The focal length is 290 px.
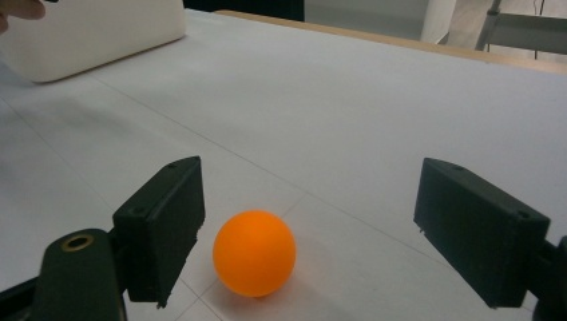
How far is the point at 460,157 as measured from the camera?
0.22 m

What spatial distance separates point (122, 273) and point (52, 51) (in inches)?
15.63

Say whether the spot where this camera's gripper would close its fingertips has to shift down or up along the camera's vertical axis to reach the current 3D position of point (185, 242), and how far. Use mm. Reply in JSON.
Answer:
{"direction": "down", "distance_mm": 17}

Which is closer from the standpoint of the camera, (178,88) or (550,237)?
(550,237)

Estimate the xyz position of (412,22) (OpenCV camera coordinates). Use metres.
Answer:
(0.691, -0.737, 1.541)

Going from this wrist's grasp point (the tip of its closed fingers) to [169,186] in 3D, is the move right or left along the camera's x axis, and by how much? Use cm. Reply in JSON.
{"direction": "left", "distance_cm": 3.9}

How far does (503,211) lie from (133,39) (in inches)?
18.49

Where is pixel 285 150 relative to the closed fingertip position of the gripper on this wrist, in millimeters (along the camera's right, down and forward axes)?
(-7, -14, 125)

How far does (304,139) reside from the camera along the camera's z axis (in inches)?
9.70

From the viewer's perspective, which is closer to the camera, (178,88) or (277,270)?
(277,270)

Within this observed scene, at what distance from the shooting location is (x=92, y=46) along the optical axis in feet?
1.23

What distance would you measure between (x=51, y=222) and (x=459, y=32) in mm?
2639

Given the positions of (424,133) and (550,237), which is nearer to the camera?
(550,237)

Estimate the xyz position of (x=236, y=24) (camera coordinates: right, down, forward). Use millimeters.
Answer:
(-85, -246, 526)

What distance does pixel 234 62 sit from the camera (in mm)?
389

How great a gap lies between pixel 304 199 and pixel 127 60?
1.197 ft

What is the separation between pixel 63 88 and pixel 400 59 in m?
0.42

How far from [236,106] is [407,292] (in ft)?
0.73

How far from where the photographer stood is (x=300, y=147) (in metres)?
0.24

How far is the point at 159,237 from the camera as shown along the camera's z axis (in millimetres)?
68

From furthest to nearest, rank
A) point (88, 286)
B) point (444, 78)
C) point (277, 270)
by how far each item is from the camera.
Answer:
point (444, 78), point (277, 270), point (88, 286)

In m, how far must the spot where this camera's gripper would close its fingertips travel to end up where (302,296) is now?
0.07

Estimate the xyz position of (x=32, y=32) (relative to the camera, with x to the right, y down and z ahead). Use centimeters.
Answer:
(-28.0, -14.3, 32.3)

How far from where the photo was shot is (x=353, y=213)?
0.18 meters

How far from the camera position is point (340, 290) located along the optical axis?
0.481ft

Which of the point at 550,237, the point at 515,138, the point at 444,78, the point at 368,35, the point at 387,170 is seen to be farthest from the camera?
the point at 368,35

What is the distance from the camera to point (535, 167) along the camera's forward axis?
0.676 feet
